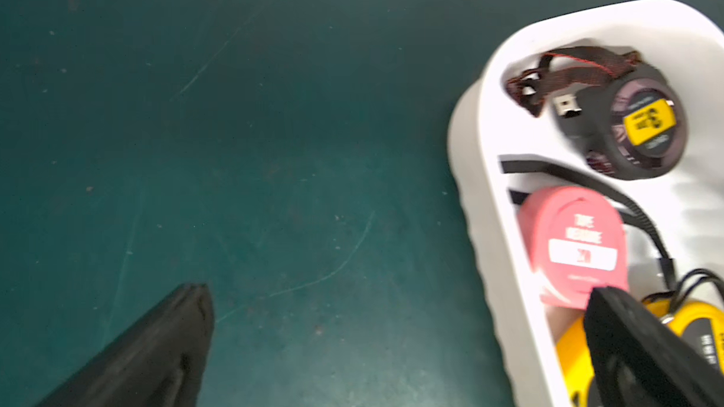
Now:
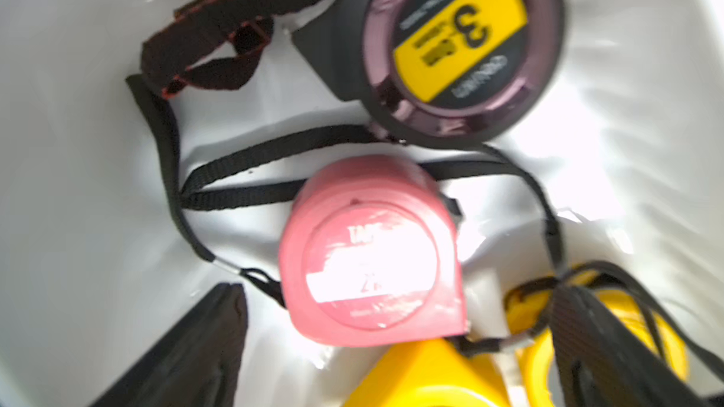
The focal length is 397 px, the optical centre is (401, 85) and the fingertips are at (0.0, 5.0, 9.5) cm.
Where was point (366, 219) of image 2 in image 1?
[586, 212]
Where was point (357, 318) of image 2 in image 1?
[572, 281]
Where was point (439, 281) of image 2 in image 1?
[619, 266]
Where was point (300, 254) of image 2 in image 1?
[548, 224]
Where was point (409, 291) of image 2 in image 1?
[602, 269]
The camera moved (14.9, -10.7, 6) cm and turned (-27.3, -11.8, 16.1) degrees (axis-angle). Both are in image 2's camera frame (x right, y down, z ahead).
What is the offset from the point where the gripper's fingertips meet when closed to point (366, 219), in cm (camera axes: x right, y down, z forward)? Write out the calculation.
In image 1: (586, 212)
Lens distortion: small
Corrected for the turn = (586, 212) rotated by (27.3, 11.8, -16.1) degrees = (701, -53)
Shift in x = 701 - 366 = 335 px
Pixels from centre = 701 - 401 = 300 px
Depth = (focal length · move right - pixels from centre · move ahead) / shift = (397 · 14.9 - 300 · 6) / 335 = (5915.3 - 1800) / 335 = 4115.3 / 335 = 12.3 cm
Right of the camera ≈ -1.1 cm
Down from the camera ≈ 3.9 cm
From the fingertips = (right, down, depth) - fingertips = (-1.1, 3.9, 12.3) - (0.0, 5.0, 9.5) = (-1.1, -1.1, 2.8) cm
Is that point where the fingertips would close? no
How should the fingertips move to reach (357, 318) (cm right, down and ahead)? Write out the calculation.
In image 1: (572, 281)
Lens distortion: small
Corrected for the turn = (572, 281) rotated by (27.3, 11.8, -16.1) degrees = (684, 23)
Shift in x = 684 - 357 = 327 px
Pixels from centre = 684 - 401 = 283 px
Depth = (focal length · move right - pixels from centre · move ahead) / shift = (397 · 14.9 - 283 · 6) / 327 = (5915.3 - 1698) / 327 = 4217.3 / 327 = 12.9 cm
Right of the camera ≈ -1.4 cm
Down from the camera ≈ 7.1 cm
From the fingertips = (right, down, depth) - fingertips = (-1.4, 7.1, 12.9) - (0.0, 5.0, 9.5) = (-1.4, 2.1, 3.4) cm
Is that point where the fingertips would close? no
